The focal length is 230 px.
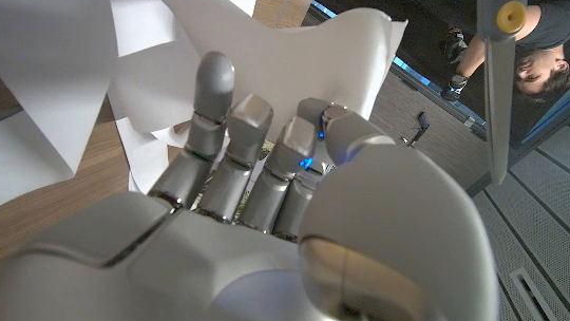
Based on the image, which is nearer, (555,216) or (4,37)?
(4,37)

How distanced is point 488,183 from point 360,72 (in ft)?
8.16

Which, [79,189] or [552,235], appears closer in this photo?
[79,189]

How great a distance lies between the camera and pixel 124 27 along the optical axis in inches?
9.82

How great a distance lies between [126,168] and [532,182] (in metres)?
2.29

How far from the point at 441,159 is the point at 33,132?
248.1 centimetres

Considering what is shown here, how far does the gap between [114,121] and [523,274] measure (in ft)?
6.70

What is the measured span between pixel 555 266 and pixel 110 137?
6.489ft

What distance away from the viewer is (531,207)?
1520mm

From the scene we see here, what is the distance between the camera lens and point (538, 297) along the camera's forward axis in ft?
4.01

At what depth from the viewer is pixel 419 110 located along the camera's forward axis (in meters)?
2.04

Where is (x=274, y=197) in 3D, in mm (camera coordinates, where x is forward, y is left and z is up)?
(119, 5, -18)

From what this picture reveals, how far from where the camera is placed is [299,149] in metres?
0.11

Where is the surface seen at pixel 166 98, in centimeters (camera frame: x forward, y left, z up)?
(31.9, 16.1, 7.7)

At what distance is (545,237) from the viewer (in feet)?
4.44

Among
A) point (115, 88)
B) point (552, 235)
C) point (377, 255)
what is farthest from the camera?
point (552, 235)

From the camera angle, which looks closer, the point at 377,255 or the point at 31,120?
the point at 377,255

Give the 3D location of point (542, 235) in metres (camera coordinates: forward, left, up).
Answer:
(1.376, -1.510, -0.412)

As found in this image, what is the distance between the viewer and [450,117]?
1956 millimetres

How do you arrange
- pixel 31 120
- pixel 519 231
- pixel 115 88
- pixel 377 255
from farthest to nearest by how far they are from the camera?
1. pixel 519 231
2. pixel 115 88
3. pixel 31 120
4. pixel 377 255

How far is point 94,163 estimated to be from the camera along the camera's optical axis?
0.32m

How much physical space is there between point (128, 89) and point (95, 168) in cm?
11.5

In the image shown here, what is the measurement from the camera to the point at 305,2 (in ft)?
2.44
